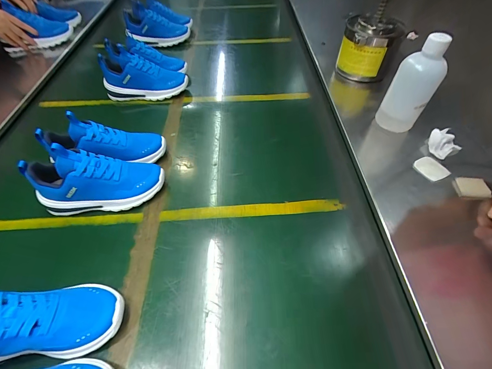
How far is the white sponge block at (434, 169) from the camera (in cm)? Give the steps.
Endpoints: (417, 159), (443, 178)
True span ≈ 6.1 cm
Apparent span = √((443 − 417)² + (178 − 159)²) = 32 px
Focal length ≈ 250 px
Distance = focal length × true span ÷ apparent span = 250 × 6.1 ÷ 32 = 47.7 cm
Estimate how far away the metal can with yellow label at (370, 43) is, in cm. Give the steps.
Endpoints: (372, 14), (355, 81)
True span ≈ 18.5 cm
Apparent span = √((372 − 355)² + (81 − 14)²) = 69 px
Distance = focal length × true span ÷ apparent span = 250 × 18.5 ÷ 69 = 67.0 cm
